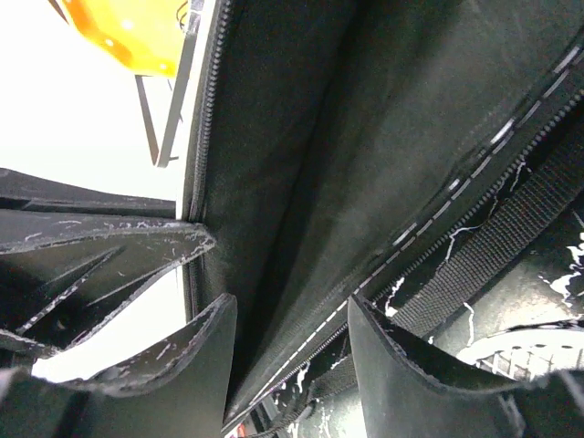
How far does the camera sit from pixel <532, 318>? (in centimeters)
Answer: 14.6 centimeters
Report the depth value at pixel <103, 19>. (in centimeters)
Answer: 34.0 centimeters
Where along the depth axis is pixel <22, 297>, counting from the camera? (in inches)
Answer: 5.4 inches
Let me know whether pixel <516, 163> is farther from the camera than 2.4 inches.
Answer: Yes
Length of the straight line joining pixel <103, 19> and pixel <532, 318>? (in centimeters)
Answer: 41.6 centimeters
